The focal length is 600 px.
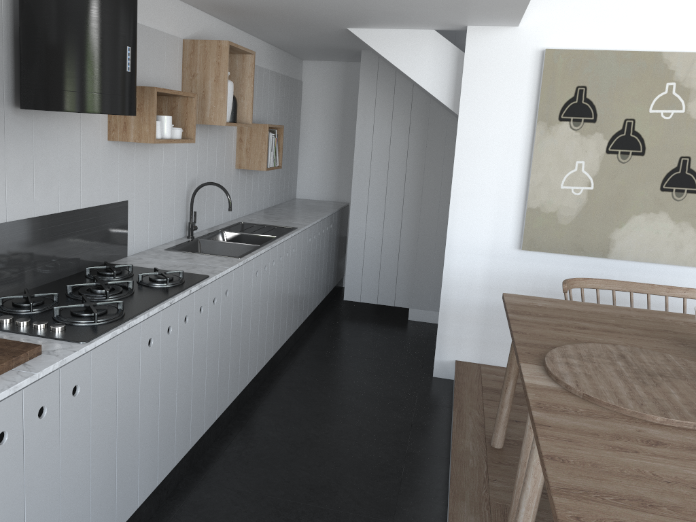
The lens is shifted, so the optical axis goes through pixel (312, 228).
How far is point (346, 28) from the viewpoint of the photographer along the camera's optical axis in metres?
4.04

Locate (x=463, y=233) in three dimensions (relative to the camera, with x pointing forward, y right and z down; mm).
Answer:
(3888, 975, 30)

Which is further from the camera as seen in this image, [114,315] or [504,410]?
[504,410]

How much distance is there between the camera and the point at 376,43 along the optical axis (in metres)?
4.01

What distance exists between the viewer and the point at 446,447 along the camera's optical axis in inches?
124

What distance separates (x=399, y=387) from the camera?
152 inches

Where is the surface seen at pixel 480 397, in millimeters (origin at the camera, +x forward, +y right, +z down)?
(3453, 966, 972)

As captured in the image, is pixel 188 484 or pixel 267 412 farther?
pixel 267 412

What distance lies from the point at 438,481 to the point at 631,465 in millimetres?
1614

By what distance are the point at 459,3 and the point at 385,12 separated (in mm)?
494

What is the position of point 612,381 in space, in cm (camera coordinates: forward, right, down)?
(180, 90, 46)

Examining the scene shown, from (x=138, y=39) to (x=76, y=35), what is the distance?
3.33 ft

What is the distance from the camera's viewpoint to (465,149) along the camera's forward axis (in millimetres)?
3810

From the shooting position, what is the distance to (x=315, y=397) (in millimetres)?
3654

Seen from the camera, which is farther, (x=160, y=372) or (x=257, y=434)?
(x=257, y=434)

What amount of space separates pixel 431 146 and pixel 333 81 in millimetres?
1488

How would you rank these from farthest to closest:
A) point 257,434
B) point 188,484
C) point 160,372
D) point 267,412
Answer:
point 267,412
point 257,434
point 188,484
point 160,372

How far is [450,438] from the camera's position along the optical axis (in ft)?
10.7

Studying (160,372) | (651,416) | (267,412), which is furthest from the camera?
(267,412)

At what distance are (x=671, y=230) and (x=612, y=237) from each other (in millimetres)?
321

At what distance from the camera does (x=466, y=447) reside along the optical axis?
2887 millimetres

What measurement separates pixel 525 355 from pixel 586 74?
86.4 inches

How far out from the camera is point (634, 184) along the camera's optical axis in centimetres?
355
